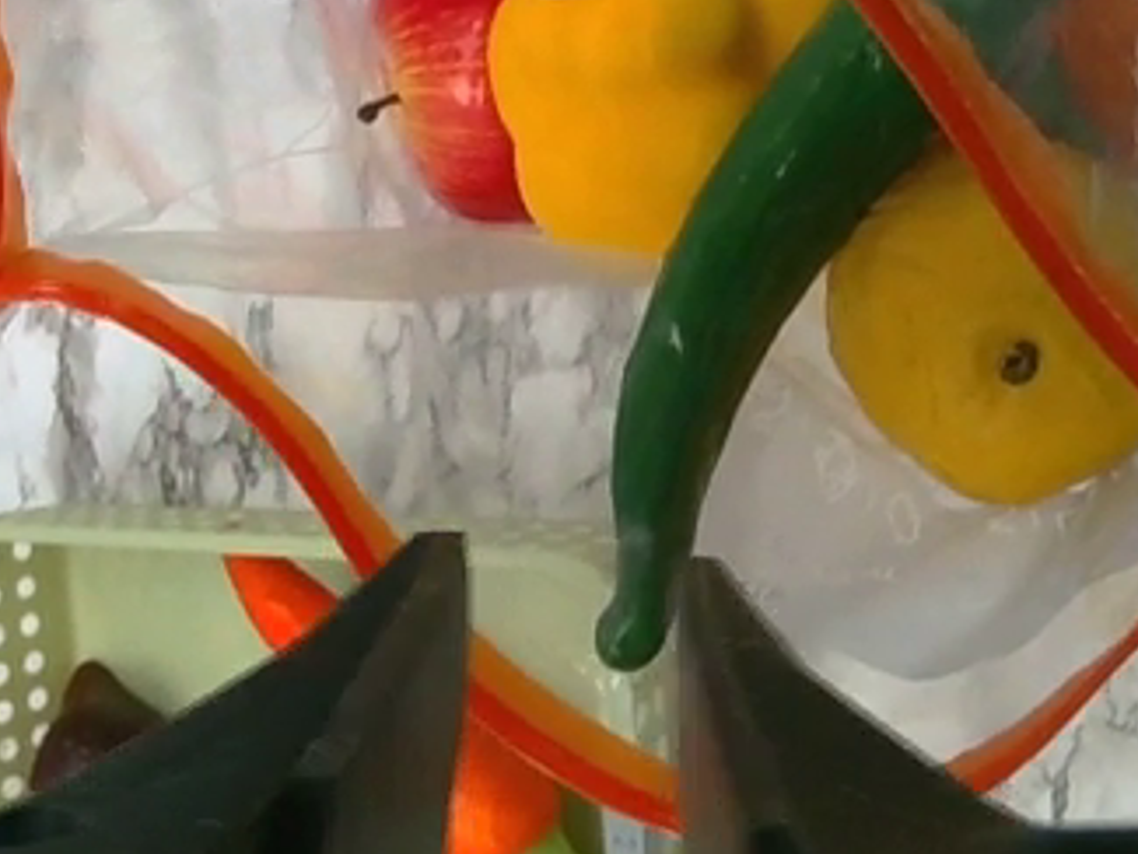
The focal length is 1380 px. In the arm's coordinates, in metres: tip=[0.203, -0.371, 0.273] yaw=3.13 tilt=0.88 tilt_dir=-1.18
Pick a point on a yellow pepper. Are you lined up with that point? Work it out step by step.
Yellow pepper: pixel (628, 85)
Going straight down, the gripper lands at: (992, 411)
Error right in the picture ≈ -0.039 m
Error up in the picture ≈ 0.071 m
Picture right, in the arm's axes = (cos(yaw), sin(yaw)) = (cos(3.13), sin(3.13)) = (-1.000, 0.012)
Picture up, in the arm's axes = (-sin(yaw), cos(yaw)) = (-0.012, -1.000)
Move = error right · picture right + error up · picture up = -0.039 · (-1.000, 0.012) + 0.071 · (-0.012, -1.000) = (0.038, -0.071) m
New position = tip + move = (0.203, -0.371) + (0.038, -0.071) = (0.241, -0.442) m
Distance to move = √(0.038² + (-0.071)²) = 0.081 m
Lined up (within 0.02 m)? 0.081 ≥ 0.02, so no
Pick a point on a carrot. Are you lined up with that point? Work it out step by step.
Carrot: pixel (488, 799)
Going straight down, the gripper lands at: (992, 411)
Error right in the picture ≈ -0.140 m
Error up in the picture ≈ -0.120 m
Picture right, in the arm's axes = (cos(yaw), sin(yaw)) = (cos(3.13), sin(3.13)) = (-1.000, 0.012)
Picture up, in the arm's axes = (-sin(yaw), cos(yaw)) = (-0.012, -1.000)
Move = error right · picture right + error up · picture up = -0.140 · (-1.000, 0.012) + (-0.120) · (-0.012, -1.000) = (0.141, 0.118) m
New position = tip + move = (0.203, -0.371) + (0.141, 0.118) = (0.344, -0.253) m
Distance to move = √(0.141² + 0.118²) = 0.184 m
Lined up (within 0.02 m)? 0.184 ≥ 0.02, so no
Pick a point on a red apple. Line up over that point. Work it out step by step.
Red apple: pixel (428, 71)
Going straight down, the gripper lands at: (992, 411)
Error right in the picture ≈ -0.109 m
Error up in the picture ≈ 0.084 m
Picture right, in the arm's axes = (cos(yaw), sin(yaw)) = (cos(3.13), sin(3.13)) = (-1.000, 0.012)
Picture up, in the arm's axes = (-sin(yaw), cos(yaw)) = (-0.012, -1.000)
Move = error right · picture right + error up · picture up = -0.109 · (-1.000, 0.012) + 0.084 · (-0.012, -1.000) = (0.108, -0.085) m
New position = tip + move = (0.203, -0.371) + (0.108, -0.085) = (0.311, -0.456) m
Distance to move = √(0.108² + (-0.085)²) = 0.137 m
Lined up before the move (within 0.02 m)? 0.137 ≥ 0.02, so no
